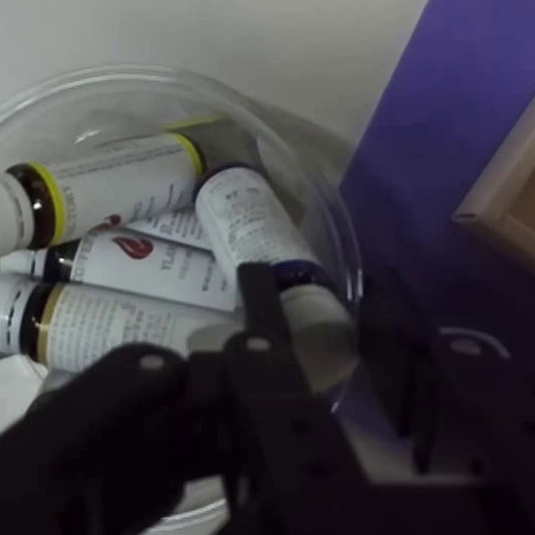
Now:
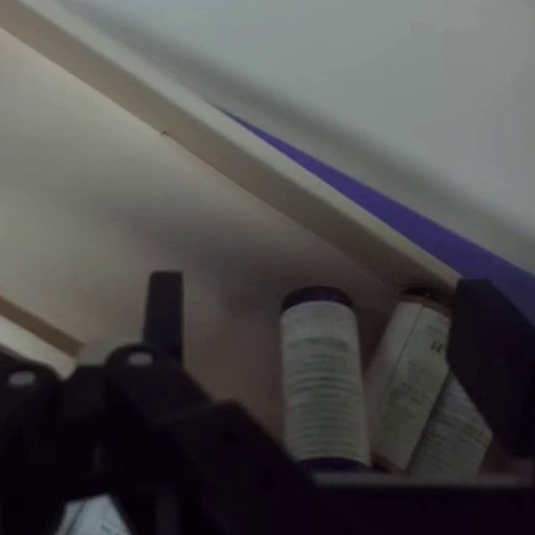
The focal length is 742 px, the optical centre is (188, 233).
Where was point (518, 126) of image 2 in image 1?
out of view
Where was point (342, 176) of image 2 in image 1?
out of view
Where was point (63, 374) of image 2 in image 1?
on the gripper
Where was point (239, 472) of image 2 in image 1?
on the gripper
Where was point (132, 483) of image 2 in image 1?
on the gripper
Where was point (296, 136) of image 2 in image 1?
out of view
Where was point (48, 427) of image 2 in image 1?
on the gripper
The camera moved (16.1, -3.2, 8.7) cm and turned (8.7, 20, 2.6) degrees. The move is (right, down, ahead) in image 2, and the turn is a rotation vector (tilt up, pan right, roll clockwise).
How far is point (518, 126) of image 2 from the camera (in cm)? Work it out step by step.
In image 1: out of view, so can't triangulate
Estimated depth ~ 30.0 cm
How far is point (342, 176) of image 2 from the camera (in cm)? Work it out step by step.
In image 1: out of view, so can't triangulate
Estimated depth ~ 26.8 cm
